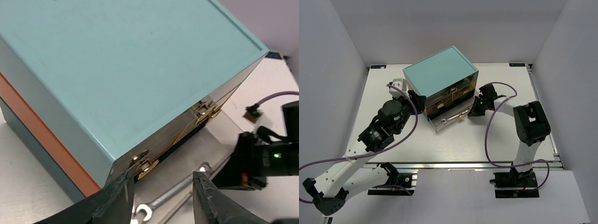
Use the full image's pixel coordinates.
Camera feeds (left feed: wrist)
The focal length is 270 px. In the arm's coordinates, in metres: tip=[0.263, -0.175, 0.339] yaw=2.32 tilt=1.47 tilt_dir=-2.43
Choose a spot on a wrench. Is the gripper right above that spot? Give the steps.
Wrench: at (169, 193)
Where the gripper would land: (124, 223)
Error right in the picture ≈ 0.126 m
Error up in the picture ≈ 0.135 m
Picture right, in the arm's axes = (cos(yaw), sin(yaw)) = (cos(2.32), sin(2.32)) = (-0.681, 0.732)
Picture up, in the arm's axes = (-sin(yaw), cos(yaw)) = (-0.732, -0.681)
Move = error right × picture right + error up × picture up = 0.126 × (-0.681, 0.732) + 0.135 × (-0.732, -0.681) = (-0.185, 0.000) m
New position = tip + move = (0.263, -0.175) + (-0.185, 0.000) = (0.078, -0.175) m
Length of the move = √((-0.185)² + 0.000²) = 0.185 m
Lined up (within 0.02 m)? 0.185 ≥ 0.02, so no
